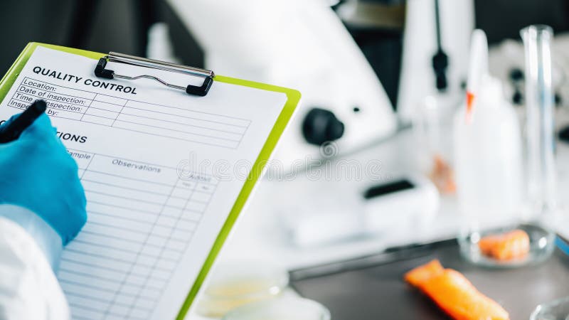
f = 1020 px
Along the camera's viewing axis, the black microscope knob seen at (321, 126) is 113 cm out.
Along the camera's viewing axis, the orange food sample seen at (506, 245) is 102 cm out.
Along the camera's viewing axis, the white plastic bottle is 110 cm out.
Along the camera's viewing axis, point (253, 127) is 81 cm out.
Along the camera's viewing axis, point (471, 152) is 111 cm out.
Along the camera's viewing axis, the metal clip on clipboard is 85 cm out.
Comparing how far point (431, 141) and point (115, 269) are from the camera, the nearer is point (115, 269).
